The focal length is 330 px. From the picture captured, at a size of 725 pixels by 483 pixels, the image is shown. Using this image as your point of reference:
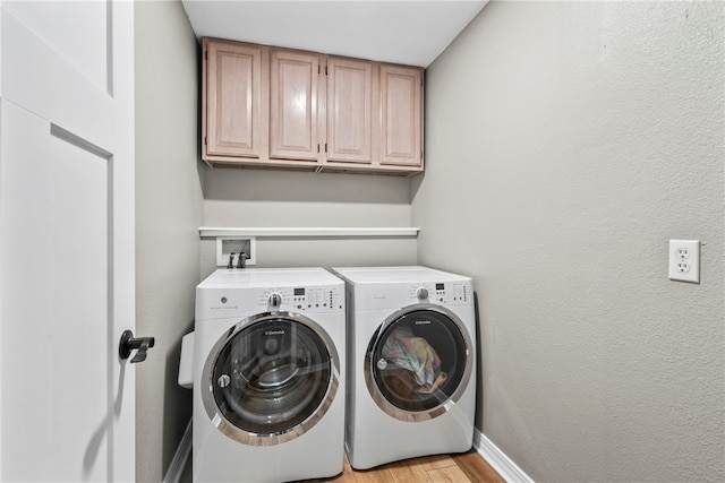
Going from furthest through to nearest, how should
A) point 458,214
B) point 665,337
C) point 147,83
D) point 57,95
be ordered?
point 458,214, point 147,83, point 665,337, point 57,95

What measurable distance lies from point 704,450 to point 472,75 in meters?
1.83

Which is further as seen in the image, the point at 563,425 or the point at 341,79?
the point at 341,79

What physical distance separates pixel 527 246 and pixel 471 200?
19.2 inches

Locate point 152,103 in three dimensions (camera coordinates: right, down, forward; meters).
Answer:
(-0.83, -0.55, 1.32)

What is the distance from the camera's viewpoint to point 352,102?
2260 millimetres

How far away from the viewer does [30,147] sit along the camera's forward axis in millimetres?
468

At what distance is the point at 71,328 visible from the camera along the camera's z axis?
1.91 ft

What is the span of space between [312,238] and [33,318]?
6.71ft

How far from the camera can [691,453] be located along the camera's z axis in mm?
922

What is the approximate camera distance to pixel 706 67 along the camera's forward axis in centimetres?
88

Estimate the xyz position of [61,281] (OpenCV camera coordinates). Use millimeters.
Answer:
(-497, 66, 552)

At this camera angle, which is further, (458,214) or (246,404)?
(458,214)

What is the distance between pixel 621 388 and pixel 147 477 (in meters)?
1.73

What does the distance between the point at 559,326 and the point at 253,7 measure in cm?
214

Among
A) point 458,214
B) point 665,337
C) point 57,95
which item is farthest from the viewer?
point 458,214

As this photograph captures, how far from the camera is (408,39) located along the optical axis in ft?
6.75

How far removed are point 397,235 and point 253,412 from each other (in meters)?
1.61

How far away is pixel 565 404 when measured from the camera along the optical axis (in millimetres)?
1308

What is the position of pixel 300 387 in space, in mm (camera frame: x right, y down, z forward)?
(-297, 703, 1606)

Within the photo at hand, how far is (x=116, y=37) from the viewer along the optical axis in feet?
2.42

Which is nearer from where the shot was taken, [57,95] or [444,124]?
[57,95]

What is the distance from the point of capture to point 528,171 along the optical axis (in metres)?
1.50
